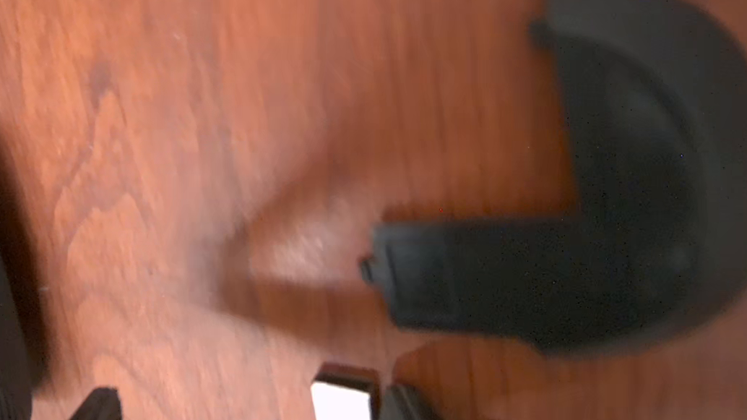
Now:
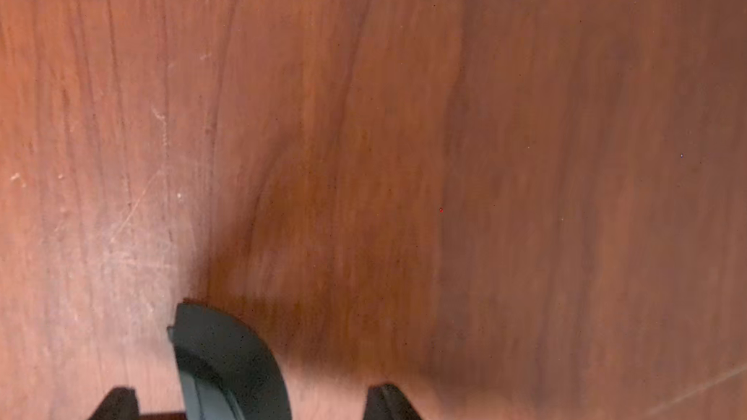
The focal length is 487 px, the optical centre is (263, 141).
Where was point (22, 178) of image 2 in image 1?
out of view
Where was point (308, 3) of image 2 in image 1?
out of view
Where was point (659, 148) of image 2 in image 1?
out of view
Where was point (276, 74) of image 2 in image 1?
out of view
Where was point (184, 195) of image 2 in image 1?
out of view
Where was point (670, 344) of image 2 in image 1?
out of view
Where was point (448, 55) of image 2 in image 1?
out of view
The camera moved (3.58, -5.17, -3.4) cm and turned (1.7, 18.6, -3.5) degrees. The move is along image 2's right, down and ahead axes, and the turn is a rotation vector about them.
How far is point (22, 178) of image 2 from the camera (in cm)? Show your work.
In image 1: out of view, so can't triangulate
Estimated depth ≈ 11.3 cm
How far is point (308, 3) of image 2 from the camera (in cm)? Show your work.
In image 1: out of view, so can't triangulate
Estimated depth ≈ 9.5 cm
